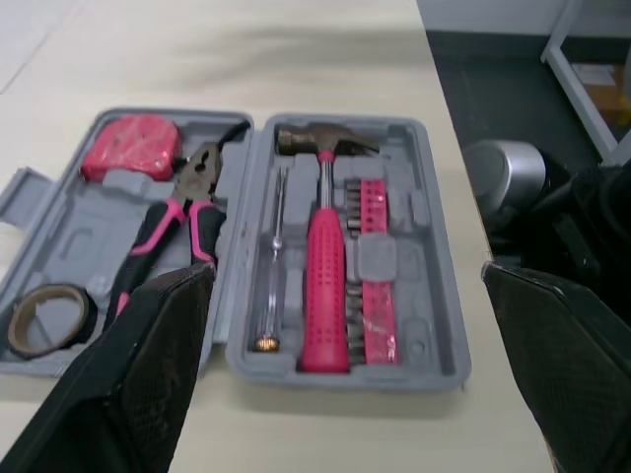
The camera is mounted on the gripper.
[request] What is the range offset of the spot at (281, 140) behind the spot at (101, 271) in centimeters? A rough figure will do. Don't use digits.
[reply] six centimetres
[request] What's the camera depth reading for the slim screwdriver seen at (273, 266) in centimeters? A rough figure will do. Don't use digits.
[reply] twenty-two centimetres
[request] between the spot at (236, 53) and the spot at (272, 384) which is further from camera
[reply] the spot at (236, 53)
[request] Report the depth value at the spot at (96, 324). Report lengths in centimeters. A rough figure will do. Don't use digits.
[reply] twenty-one centimetres
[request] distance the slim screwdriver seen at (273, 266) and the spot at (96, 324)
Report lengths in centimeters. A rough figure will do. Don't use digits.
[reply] ten centimetres
